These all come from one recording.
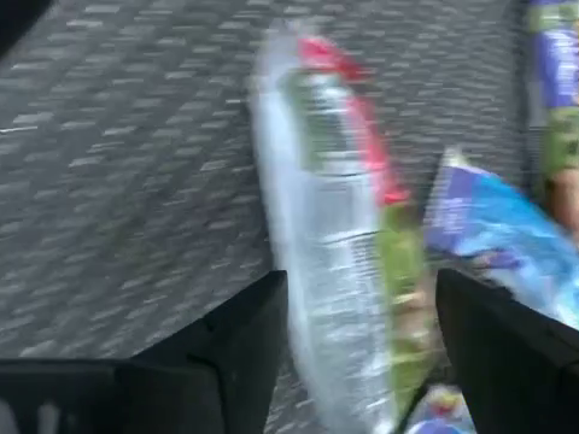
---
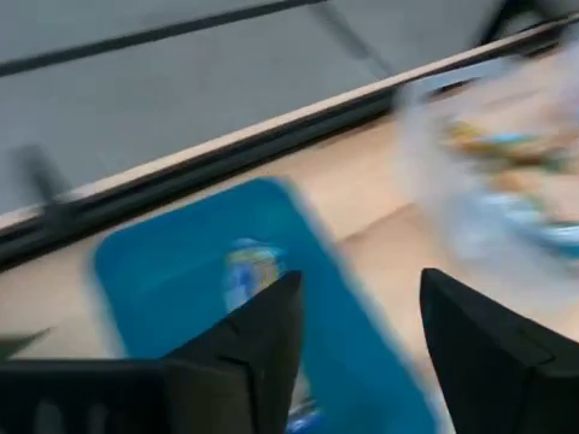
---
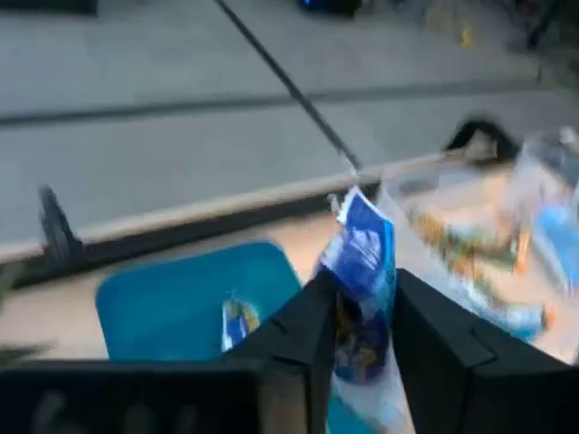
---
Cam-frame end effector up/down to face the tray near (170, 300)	Down.
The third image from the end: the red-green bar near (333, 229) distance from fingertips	2 centimetres.
